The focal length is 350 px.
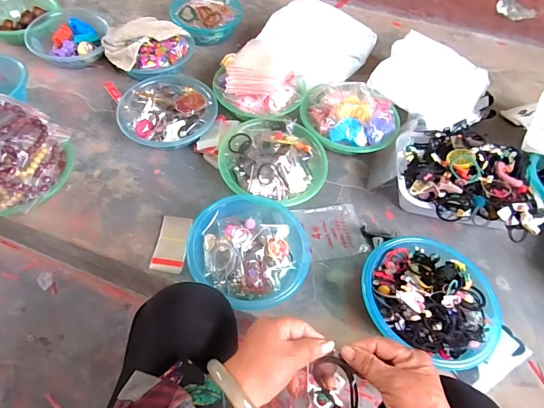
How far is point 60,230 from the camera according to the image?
69.0 centimetres

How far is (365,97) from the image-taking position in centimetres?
89.3

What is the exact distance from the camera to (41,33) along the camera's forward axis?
0.937 meters

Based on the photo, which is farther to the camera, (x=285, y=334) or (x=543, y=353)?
(x=543, y=353)

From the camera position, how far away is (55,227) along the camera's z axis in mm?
692

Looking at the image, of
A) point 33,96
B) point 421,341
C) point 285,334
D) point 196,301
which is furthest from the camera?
point 33,96

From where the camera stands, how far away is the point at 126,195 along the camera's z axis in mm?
761

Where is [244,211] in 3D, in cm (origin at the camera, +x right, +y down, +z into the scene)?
(-6.0, 1.5, 71.6)

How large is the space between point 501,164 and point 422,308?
356 millimetres

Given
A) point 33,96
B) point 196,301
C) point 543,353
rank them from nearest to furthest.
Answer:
point 196,301 < point 543,353 < point 33,96

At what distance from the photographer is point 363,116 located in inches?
32.79

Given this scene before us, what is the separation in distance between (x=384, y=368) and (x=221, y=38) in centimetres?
102.2

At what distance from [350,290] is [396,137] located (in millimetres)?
378

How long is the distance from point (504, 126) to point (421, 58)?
294mm

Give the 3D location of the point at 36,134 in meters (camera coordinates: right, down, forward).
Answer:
(-0.477, -0.140, 0.657)

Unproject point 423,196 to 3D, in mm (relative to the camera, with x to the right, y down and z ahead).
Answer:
(307, -19, 766)

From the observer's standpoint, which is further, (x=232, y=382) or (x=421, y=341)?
(x=421, y=341)

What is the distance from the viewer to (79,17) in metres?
0.980

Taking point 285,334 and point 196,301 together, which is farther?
point 196,301

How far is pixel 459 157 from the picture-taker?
764 millimetres

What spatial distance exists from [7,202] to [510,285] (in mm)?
1016

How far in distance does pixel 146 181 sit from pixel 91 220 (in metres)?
0.147

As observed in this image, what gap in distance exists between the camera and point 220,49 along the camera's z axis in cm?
108.5
